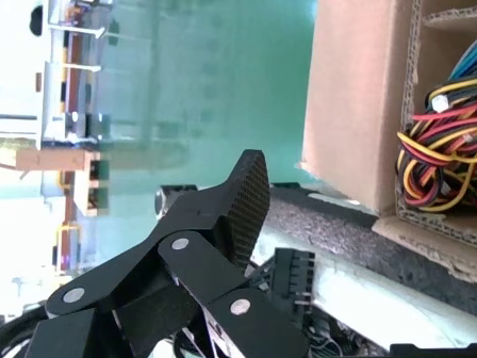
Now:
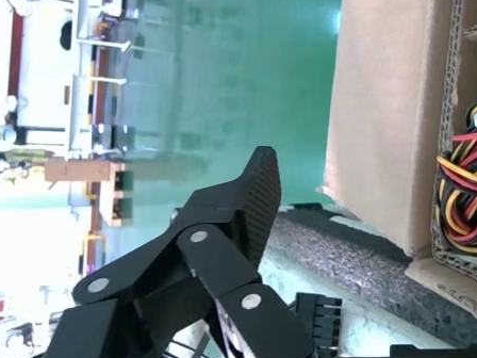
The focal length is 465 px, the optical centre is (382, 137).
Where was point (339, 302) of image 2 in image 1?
[312, 255]
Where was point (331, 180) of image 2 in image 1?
[308, 156]
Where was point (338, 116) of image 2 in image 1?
[314, 96]
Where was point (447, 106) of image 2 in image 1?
[409, 84]
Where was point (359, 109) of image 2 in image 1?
[333, 89]
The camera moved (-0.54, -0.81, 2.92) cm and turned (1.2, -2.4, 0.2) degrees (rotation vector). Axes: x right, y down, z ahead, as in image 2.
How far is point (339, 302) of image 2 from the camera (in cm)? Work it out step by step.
Match in image 1: (312, 255)
Lens distortion: small
Without the rotation = (312, 255) rotated by (-1.2, 2.4, -0.2) degrees = (332, 265)
Disparity in y = 265 - 302 = -37 px
Pixels from centre = 265 - 137 = 128 px
Depth = (focal length * move down - pixels from centre * move ahead) / disparity = (465 * (-0.81) - 128 * 2.92) / (-37) = (-376.65 - 373.76) / (-37) = -750.41 / (-37) = 20.3 cm
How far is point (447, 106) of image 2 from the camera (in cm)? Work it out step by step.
Match in image 1: (409, 84)
Lens distortion: small
Without the rotation = (409, 84) rotated by (-1.2, 2.4, -0.2) degrees = (428, 94)
Disparity in x = 428 - 447 = -19 px
Pixels from centre = 428 - 382 = 46 px
Depth = (focal length * move right - pixels from centre * move ahead) / disparity = (465 * (-0.54) - 46 * 2.92) / (-19) = (-251.1 - 134.32) / (-19) = -385.42 / (-19) = 20.3 cm
